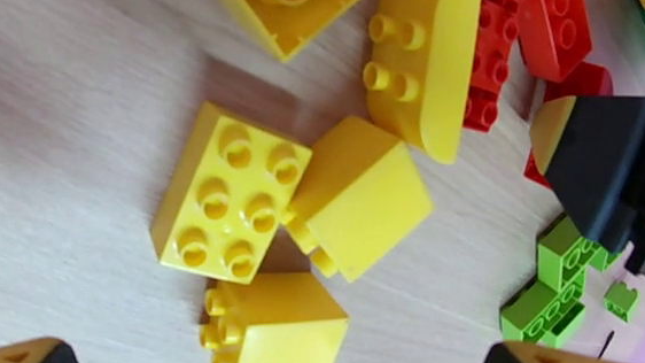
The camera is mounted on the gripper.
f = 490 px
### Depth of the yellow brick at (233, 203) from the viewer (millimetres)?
136 millimetres

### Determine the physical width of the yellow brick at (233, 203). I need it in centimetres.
3.5 centimetres

